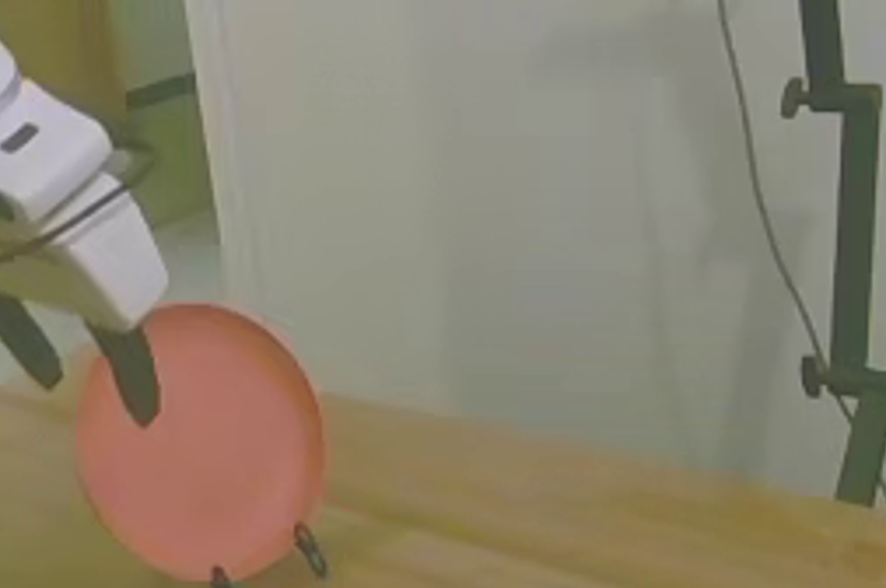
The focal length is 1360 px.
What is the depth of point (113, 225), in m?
0.688
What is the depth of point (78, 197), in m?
0.684
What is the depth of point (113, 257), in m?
0.689
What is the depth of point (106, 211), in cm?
68.6
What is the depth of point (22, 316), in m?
0.829
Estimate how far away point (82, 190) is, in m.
0.687
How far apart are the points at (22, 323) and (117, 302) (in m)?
0.157
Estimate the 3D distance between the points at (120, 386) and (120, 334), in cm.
4.0
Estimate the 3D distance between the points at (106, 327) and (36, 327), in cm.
11.1
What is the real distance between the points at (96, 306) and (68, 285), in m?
0.019
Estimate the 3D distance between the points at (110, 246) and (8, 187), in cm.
6.0
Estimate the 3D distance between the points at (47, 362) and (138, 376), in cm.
9.4
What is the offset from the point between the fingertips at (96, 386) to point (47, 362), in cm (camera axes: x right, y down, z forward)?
-3.4, -1.2, 2.1
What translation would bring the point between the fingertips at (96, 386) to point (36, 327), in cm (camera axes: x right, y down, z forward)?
-3.8, -3.5, 1.0
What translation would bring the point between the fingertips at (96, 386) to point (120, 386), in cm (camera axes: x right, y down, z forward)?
2.1, -0.7, -5.0
